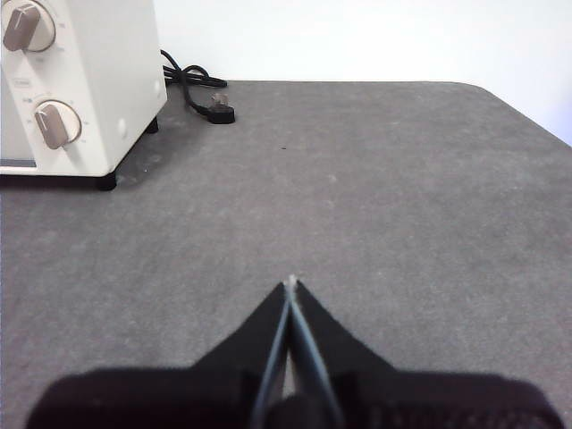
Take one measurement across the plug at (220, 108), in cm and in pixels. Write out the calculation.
Real size ≈ 3.5 cm
Edges: (208, 108), (233, 108)
Size in pixels = 233 − 208 = 25 px
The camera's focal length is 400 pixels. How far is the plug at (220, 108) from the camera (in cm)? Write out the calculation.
Distance from the camera = focal length × real size ÷ size in pixels = 400 × 3.5 ÷ 25 = 56.0 cm
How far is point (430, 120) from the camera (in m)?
0.599
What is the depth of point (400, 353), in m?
0.253
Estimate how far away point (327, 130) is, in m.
0.554
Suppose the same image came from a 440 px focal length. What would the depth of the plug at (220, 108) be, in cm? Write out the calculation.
Distance from the camera = focal length × real size ÷ size in pixels = 440 × 3.5 ÷ 25 = 61.6 cm
